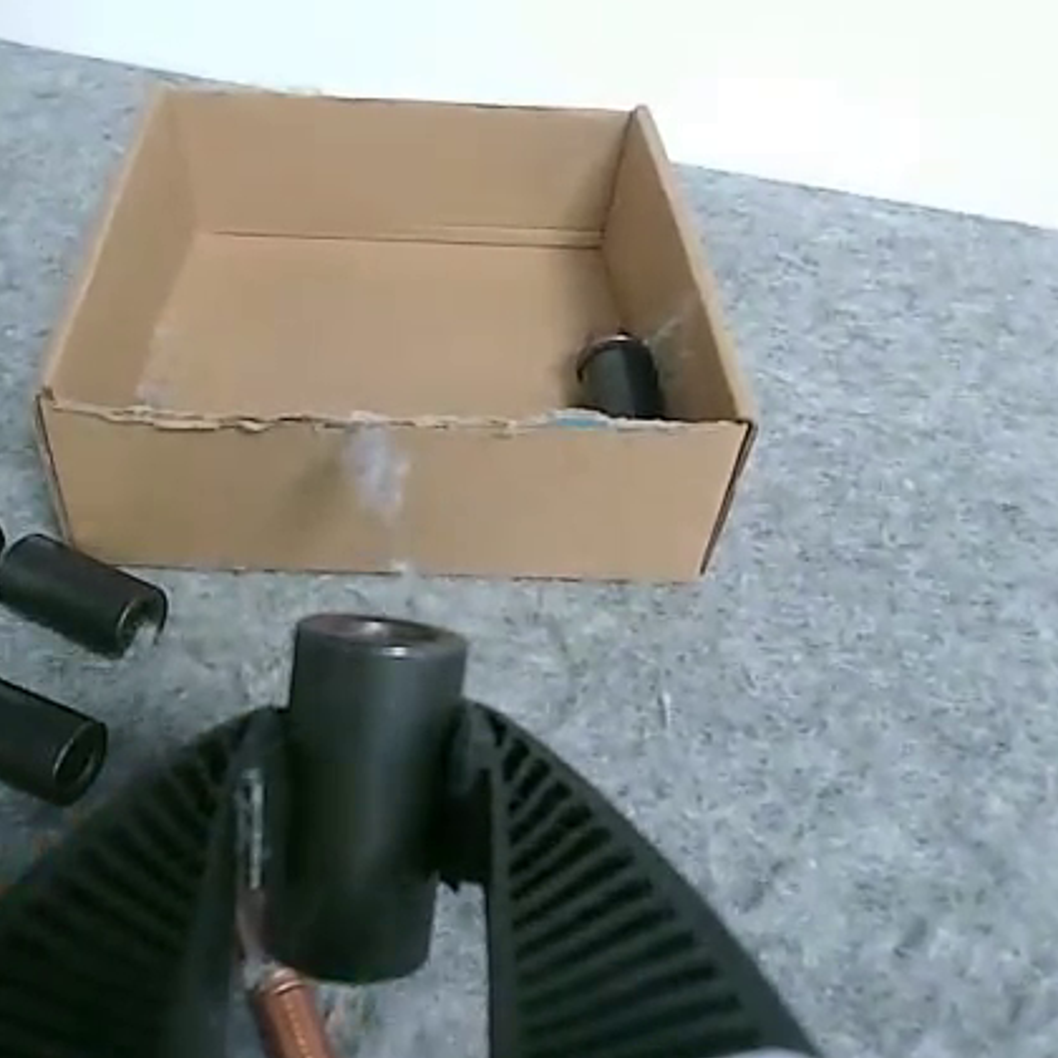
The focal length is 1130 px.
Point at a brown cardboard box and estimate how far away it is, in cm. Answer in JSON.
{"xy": [336, 301], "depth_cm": 35.1}
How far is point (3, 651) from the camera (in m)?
0.25
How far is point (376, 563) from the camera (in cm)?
26.7
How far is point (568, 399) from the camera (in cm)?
32.1
